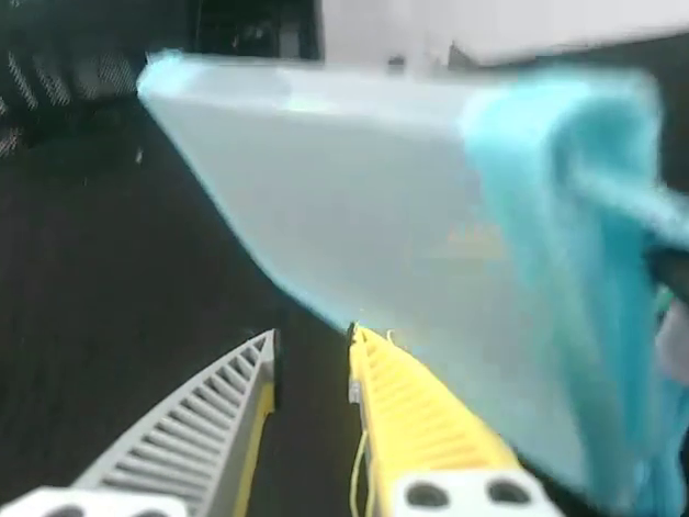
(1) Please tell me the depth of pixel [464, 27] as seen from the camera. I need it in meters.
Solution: 1.191
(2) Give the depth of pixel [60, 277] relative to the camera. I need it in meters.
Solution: 0.288
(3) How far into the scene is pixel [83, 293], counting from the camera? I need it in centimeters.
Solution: 27.7
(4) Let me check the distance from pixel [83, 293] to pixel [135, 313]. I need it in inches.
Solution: 1.5
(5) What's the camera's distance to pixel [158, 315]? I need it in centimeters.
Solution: 26.4
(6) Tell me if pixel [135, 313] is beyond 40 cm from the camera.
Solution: No
